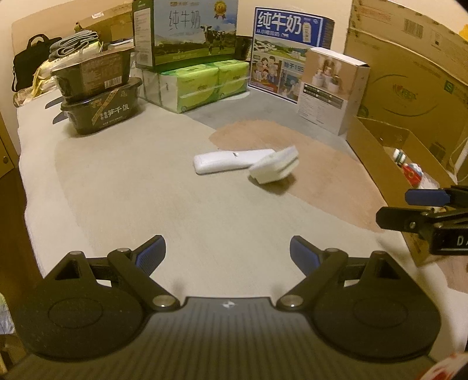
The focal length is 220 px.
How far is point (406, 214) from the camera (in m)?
0.130
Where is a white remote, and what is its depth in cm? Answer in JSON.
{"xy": [230, 160], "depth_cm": 34.0}
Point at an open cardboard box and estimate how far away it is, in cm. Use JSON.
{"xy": [380, 163], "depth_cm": 32.6}
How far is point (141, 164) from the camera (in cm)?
34.7
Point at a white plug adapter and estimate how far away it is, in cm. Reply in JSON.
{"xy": [274, 166], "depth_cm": 28.2}
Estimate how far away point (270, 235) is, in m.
0.260
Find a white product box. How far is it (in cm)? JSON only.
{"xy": [331, 91], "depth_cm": 42.8}
